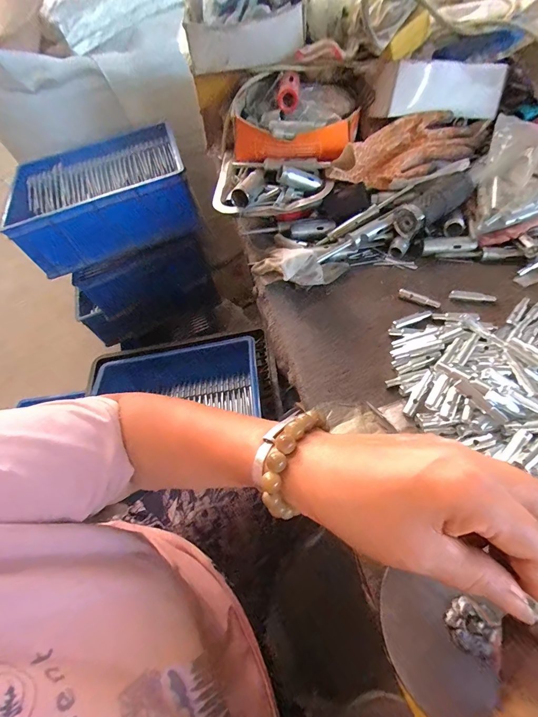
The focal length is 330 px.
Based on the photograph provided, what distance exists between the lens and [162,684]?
0.737 ft

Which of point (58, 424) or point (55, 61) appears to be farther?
point (55, 61)

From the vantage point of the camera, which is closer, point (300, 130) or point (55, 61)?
point (300, 130)

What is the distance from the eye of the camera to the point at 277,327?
431 millimetres

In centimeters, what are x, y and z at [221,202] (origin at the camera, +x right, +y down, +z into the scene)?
(-7.5, -24.6, 52.2)

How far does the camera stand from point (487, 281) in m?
0.44

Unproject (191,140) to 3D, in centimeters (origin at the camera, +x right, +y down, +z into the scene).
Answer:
(-22.9, -64.9, 98.3)

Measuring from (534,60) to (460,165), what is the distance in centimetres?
19.2

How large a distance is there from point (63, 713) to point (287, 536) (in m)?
0.31

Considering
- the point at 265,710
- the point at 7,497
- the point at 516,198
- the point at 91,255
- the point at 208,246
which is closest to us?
the point at 7,497

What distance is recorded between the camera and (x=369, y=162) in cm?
49.0

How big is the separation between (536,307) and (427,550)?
37.0 centimetres

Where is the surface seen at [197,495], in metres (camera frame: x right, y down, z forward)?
(-0.102, 0.194, 0.467)

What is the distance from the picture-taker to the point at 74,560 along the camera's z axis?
8.91 inches

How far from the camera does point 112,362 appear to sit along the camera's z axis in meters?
0.72

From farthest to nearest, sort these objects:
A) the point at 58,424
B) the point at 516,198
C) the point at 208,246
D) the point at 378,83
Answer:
the point at 208,246, the point at 378,83, the point at 516,198, the point at 58,424

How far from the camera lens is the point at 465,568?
6.62 inches

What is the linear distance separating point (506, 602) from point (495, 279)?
39.8 centimetres

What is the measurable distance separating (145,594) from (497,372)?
370 millimetres

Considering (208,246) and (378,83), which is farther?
(208,246)

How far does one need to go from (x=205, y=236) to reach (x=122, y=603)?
1.04m

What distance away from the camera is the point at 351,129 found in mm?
488

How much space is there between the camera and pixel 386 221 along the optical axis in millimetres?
464
